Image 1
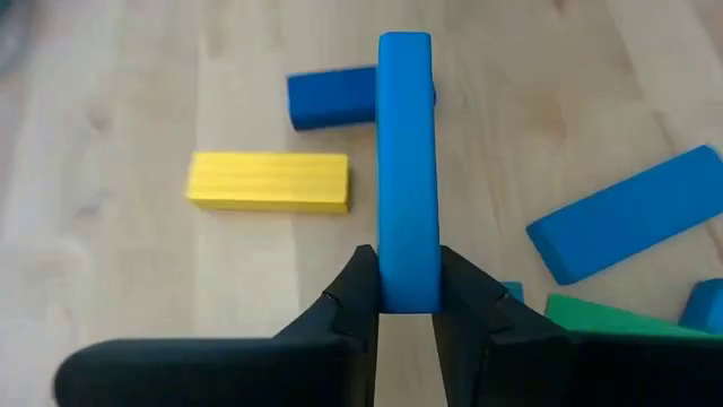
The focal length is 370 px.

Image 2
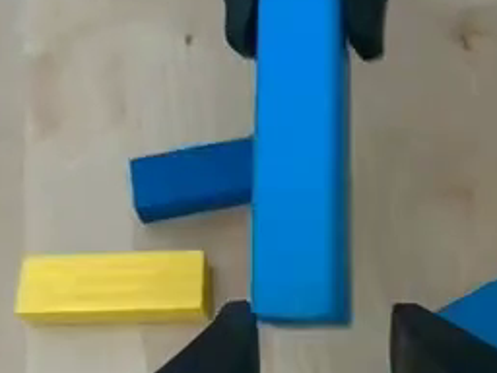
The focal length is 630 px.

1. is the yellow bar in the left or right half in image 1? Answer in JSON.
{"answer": "left"}
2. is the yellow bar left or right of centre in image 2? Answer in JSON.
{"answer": "left"}
